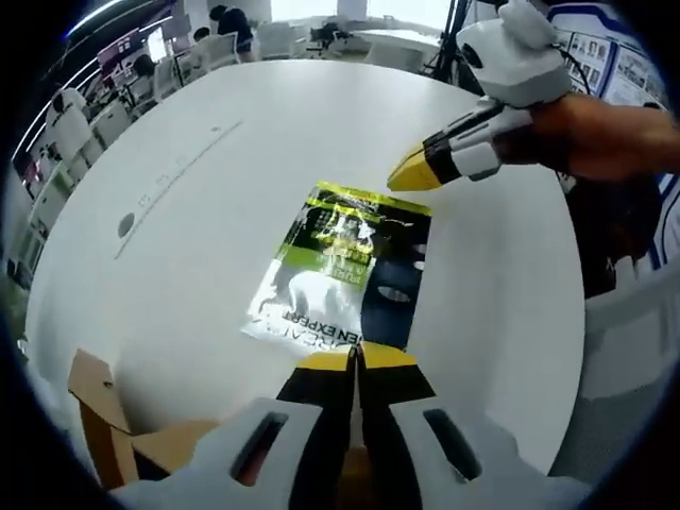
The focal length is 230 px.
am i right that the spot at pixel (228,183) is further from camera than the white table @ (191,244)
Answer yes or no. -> yes
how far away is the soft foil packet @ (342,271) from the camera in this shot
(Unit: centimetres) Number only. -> 17.6
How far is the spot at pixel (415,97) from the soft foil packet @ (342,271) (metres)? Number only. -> 0.400
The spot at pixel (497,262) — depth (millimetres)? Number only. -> 185
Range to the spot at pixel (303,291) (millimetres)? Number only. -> 166
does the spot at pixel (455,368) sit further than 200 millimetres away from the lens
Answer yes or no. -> no
